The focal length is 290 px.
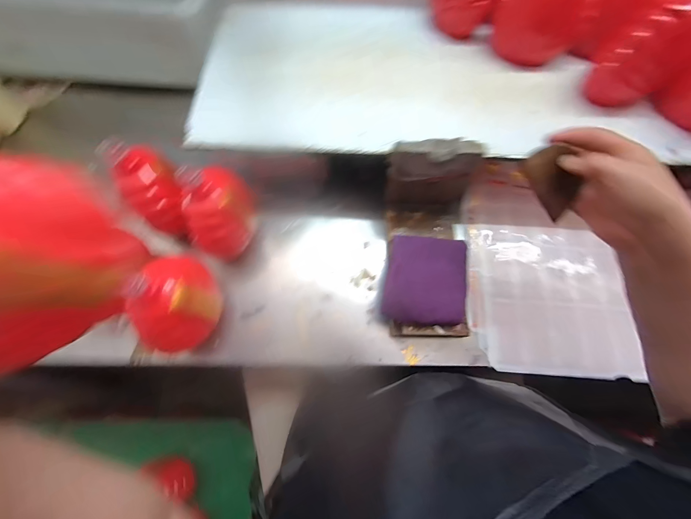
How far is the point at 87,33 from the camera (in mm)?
627

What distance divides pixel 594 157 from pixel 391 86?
34.0cm

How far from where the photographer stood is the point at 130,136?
73.5 cm

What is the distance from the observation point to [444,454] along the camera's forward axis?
252 millimetres

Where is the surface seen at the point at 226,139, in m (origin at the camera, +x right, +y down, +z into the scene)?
(-0.187, -0.189, 0.462)

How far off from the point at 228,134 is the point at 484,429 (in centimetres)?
51.4

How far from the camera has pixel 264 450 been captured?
0.519 metres

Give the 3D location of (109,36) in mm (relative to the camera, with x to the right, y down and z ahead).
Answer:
(-524, -494, 650)

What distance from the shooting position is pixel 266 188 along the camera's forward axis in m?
0.504

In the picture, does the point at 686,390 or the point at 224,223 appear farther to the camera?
the point at 224,223

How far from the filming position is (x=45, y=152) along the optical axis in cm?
62.7

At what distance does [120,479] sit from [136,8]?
2.939 feet

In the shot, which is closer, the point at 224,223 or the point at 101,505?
the point at 101,505

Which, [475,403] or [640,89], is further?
[640,89]

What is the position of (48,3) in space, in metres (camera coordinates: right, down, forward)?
(-0.589, -0.508, 0.582)

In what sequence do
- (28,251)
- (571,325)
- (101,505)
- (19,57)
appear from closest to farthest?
1. (28,251)
2. (101,505)
3. (571,325)
4. (19,57)

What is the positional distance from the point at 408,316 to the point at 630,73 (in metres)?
0.472

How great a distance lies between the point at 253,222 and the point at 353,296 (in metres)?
0.214

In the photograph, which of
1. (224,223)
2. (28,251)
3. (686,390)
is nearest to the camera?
(28,251)

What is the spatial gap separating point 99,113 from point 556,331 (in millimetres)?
1041

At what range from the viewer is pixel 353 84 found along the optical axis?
50.9 centimetres

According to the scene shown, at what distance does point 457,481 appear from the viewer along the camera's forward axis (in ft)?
0.751

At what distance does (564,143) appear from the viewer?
307mm
